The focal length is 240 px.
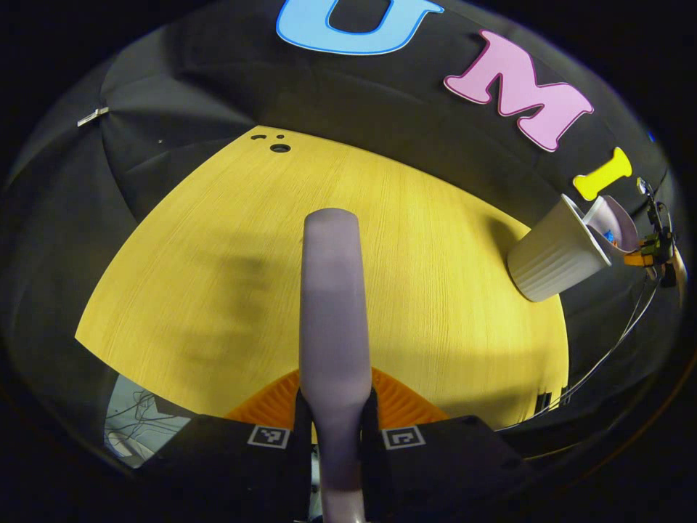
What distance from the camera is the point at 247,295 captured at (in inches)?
11.59

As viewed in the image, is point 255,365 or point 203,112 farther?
point 203,112

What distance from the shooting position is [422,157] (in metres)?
0.580

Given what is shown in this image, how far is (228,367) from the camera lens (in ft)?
0.754

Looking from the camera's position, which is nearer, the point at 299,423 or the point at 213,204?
the point at 299,423

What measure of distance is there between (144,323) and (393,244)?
0.443 meters

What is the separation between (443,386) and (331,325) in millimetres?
308

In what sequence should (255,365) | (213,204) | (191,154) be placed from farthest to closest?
(191,154)
(213,204)
(255,365)

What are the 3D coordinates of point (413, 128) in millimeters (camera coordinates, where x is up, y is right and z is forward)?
(393, 175, 496)

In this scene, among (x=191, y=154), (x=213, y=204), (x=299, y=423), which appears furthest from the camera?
(x=191, y=154)

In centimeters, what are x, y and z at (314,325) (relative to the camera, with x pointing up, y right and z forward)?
(-3.5, -1.6, 10.7)

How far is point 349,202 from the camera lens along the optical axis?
0.464 meters

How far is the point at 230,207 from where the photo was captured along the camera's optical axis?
14.63 inches

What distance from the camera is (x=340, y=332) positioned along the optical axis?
0.346 ft

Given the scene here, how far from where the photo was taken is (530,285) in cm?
43.6

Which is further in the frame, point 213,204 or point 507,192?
point 507,192

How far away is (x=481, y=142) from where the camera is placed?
0.467m

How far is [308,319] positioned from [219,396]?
0.224 metres

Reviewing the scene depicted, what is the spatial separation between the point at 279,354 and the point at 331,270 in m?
0.205

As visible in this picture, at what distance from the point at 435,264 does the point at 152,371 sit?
0.513 m

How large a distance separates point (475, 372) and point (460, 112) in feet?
2.094

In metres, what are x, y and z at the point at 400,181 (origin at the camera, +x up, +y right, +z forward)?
(0.236, 0.138, 0.566)

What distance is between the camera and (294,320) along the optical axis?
0.293 m
